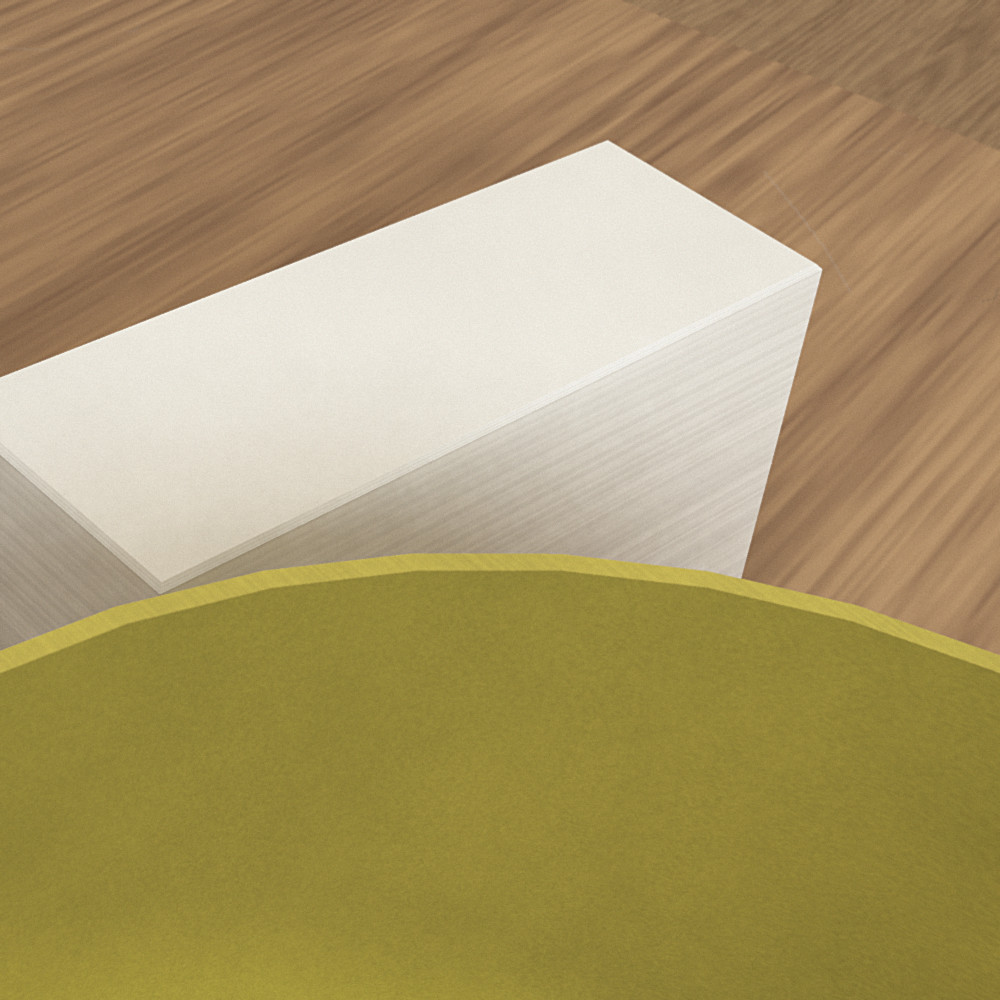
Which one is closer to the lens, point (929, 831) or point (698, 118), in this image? point (929, 831)
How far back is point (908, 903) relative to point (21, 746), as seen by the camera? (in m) around 0.035 m
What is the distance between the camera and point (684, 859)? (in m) around 0.268 m
